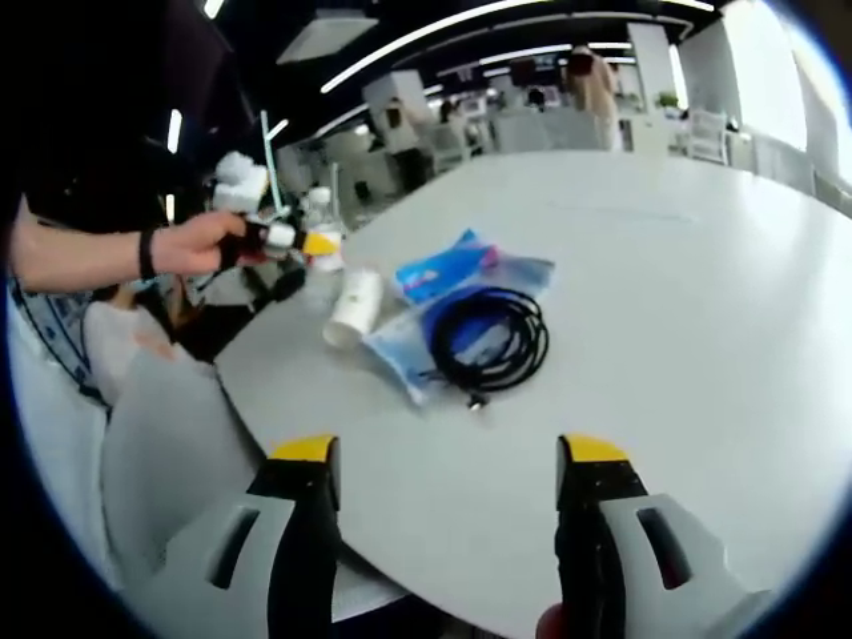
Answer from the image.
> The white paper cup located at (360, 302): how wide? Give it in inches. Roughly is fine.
2 in
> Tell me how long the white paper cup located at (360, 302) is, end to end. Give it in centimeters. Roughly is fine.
10 cm
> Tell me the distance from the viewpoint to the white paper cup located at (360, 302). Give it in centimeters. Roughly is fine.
31 cm
